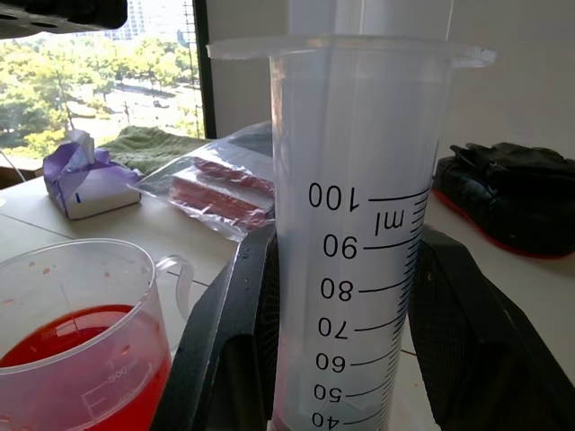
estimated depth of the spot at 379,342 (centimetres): 8.3
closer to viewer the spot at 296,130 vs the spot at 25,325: spot at 296,130
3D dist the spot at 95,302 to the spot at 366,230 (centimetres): 19.9
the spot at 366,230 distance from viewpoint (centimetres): 7.1
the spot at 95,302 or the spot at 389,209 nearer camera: spot at 389,209
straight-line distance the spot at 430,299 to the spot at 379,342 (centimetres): 1.8
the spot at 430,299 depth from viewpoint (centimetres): 7.3
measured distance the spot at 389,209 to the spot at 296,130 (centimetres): 2.4
